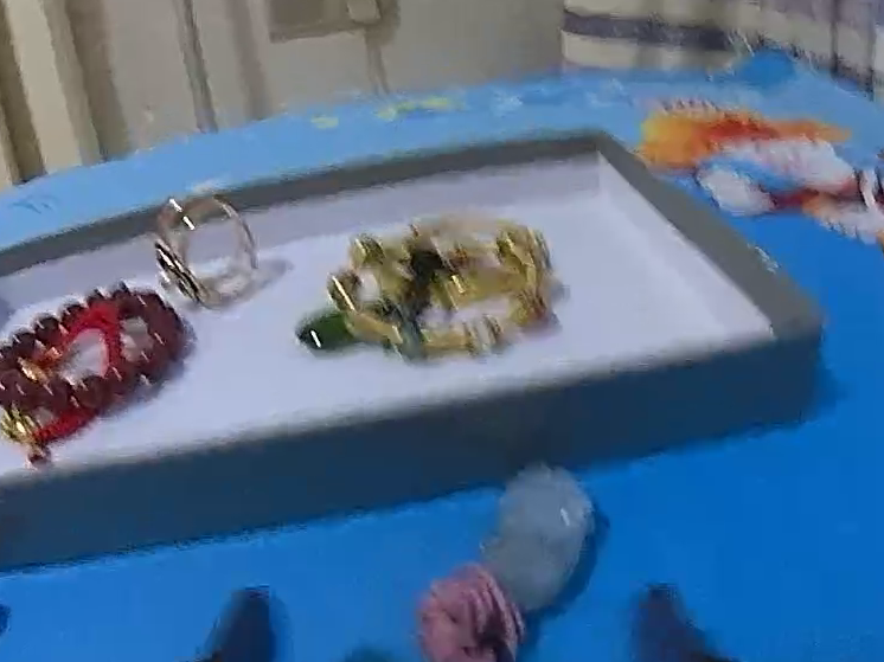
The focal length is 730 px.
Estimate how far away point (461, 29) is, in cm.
91.1
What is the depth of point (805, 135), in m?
0.397
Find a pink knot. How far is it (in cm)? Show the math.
Position in the image: (468, 617)
Edge pixels: (423, 654), (510, 599)
Apparent span = sqrt((510 - 423)^2 + (654 - 599)^2) = 103 px
Actual span ≈ 2.0 cm
Depth = focal length * actual span / apparent span = 730 * 2.0 / 103 = 14.2 cm
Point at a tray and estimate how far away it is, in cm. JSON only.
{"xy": [692, 366], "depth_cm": 16.4}
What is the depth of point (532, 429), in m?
0.166
